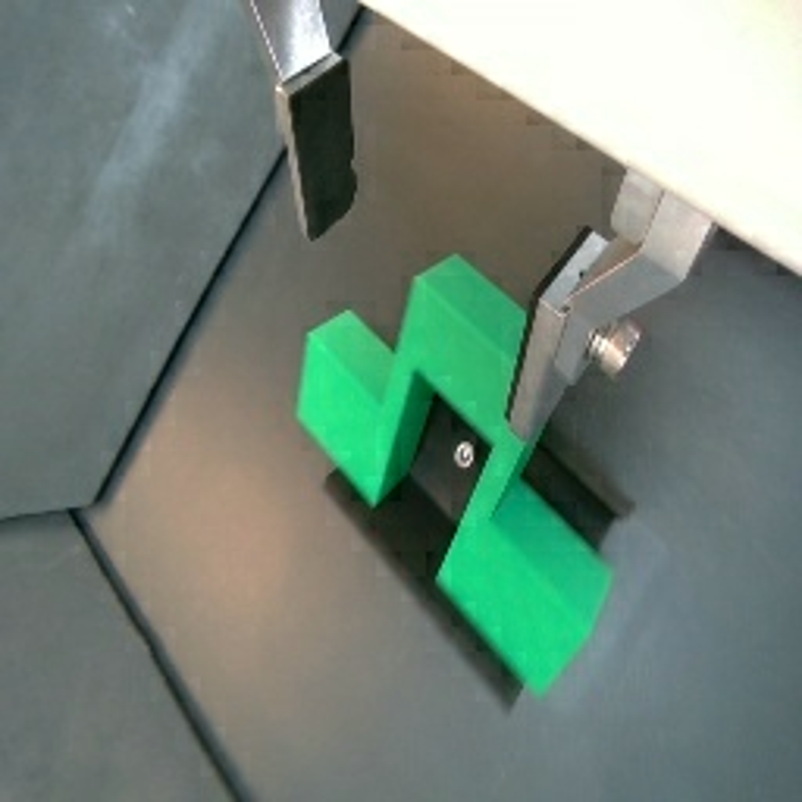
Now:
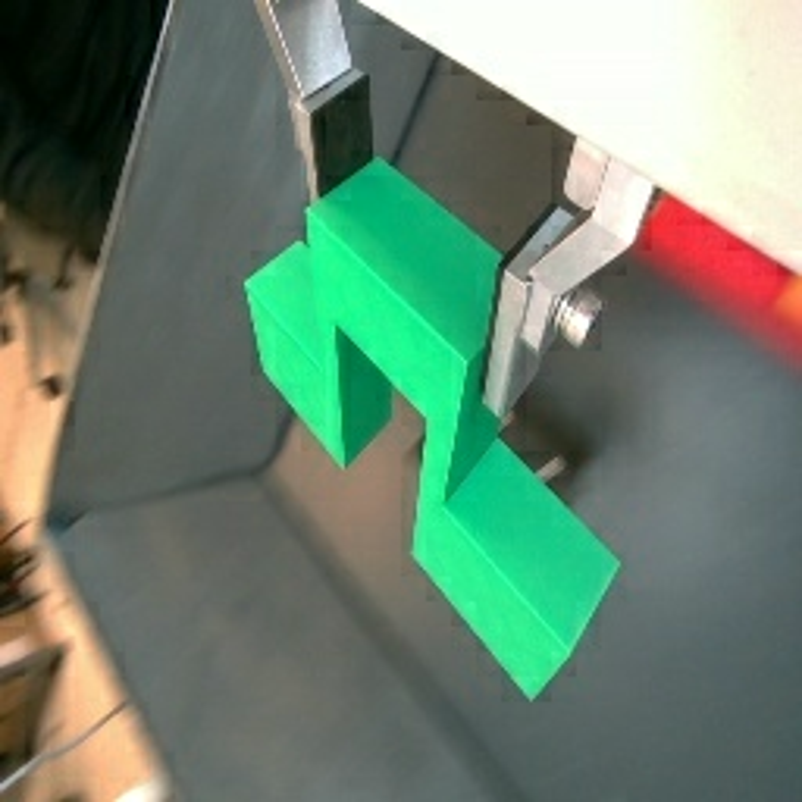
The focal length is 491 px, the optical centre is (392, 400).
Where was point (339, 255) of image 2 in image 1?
moved
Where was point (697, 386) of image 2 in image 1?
[770, 425]
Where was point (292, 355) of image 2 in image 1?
moved
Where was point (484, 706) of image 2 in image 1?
out of view
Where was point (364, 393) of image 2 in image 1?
moved
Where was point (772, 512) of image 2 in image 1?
out of view
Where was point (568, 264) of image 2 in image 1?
moved
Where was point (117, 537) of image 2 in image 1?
out of view
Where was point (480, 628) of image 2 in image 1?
moved
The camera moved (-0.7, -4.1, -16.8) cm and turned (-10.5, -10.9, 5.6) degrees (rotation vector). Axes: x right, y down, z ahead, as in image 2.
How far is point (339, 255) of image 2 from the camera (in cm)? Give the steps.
In image 1: it moved, so can't triangulate
Depth by eye: about 14.6 cm
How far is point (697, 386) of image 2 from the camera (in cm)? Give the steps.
In image 1: (770, 425)
Lens distortion: small
Corrected for the turn = (770, 425) rotated by (10.5, 10.9, -5.6) degrees = (951, 280)
Disparity in x = 951 - 697 = 254 px
Pixels from centre = 951 - 392 = 559 px
Depth = (focal length * move right - pixels from centre * move ahead) / disparity = (491 * (-0.7) - 559 * (-16.8)) / 254 = (-343.7 - (-9391.2)) / 254 = 9047.5 / 254 = 35.6 cm
